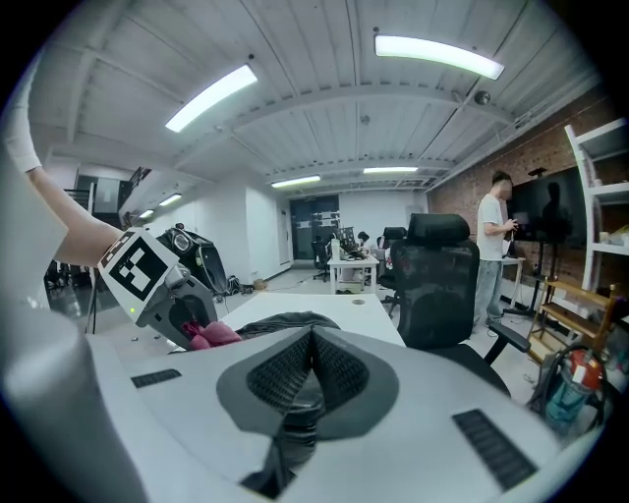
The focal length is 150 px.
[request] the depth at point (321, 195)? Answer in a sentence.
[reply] The depth of point (321, 195) is 4.63 m.
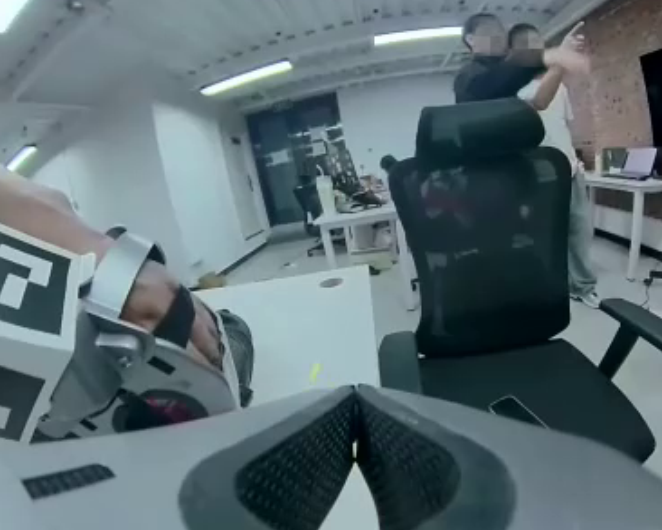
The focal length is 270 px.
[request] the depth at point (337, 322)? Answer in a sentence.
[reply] The depth of point (337, 322) is 0.47 m.
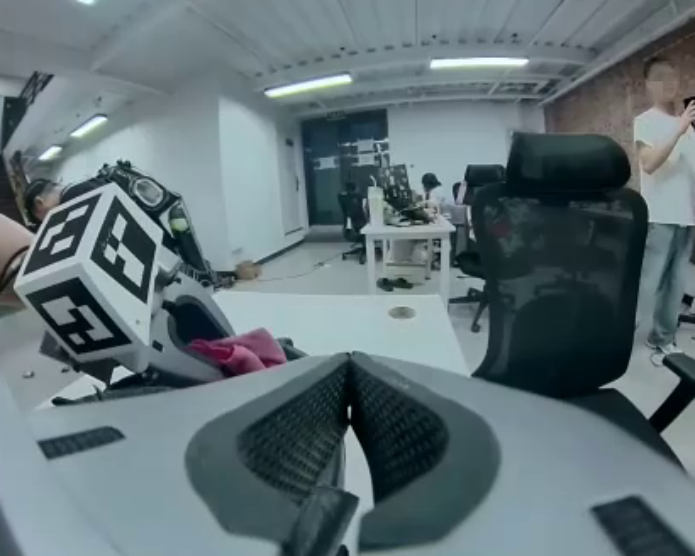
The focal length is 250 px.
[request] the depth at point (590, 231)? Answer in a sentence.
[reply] The depth of point (590, 231) is 0.48 m.
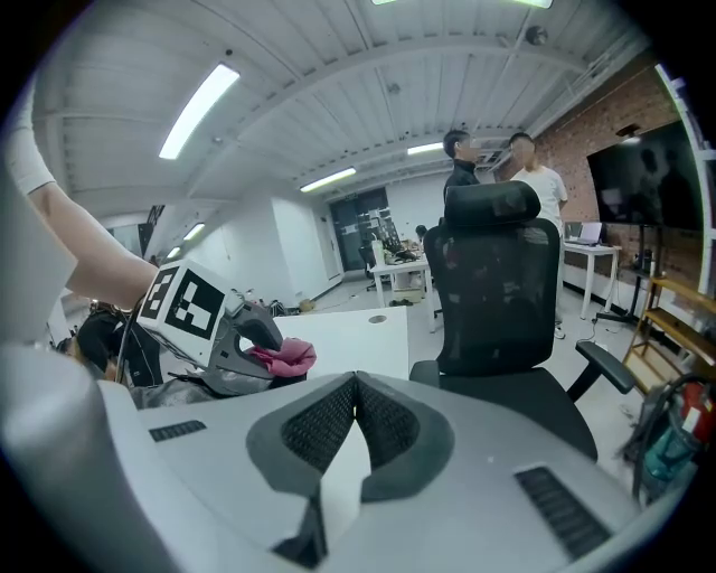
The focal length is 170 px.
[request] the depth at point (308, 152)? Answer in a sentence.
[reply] The depth of point (308, 152) is 2.41 m.
